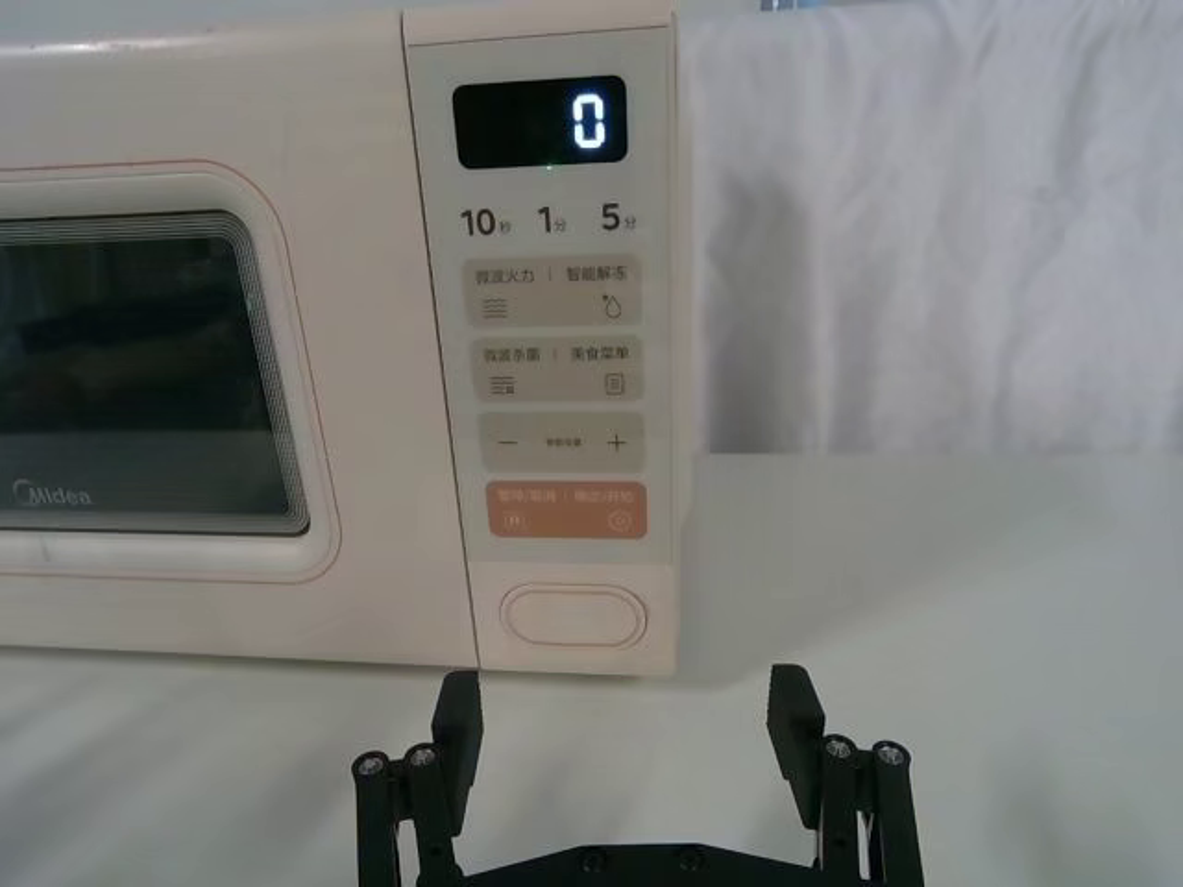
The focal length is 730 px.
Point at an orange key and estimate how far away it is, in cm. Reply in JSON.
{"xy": [568, 510], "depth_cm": 26.7}
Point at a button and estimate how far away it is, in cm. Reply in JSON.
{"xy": [575, 618], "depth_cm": 28.5}
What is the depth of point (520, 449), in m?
0.260
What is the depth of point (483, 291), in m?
0.240
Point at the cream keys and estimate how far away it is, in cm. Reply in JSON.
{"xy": [555, 353], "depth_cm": 24.5}
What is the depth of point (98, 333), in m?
0.269
